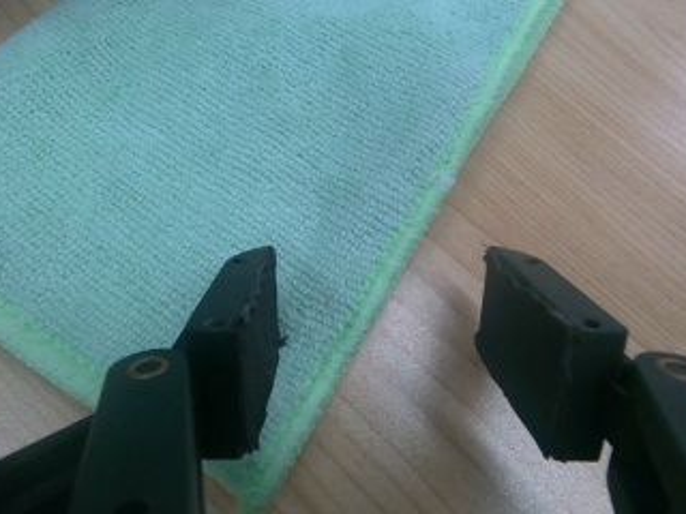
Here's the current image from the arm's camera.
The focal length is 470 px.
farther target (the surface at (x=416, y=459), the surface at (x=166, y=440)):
The surface at (x=416, y=459).
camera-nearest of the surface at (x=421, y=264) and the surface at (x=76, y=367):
The surface at (x=76, y=367).
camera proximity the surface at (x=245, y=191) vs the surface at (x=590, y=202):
The surface at (x=245, y=191).
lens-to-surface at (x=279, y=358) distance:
9.8 cm.
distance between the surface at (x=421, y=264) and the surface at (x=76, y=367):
8.1 cm.
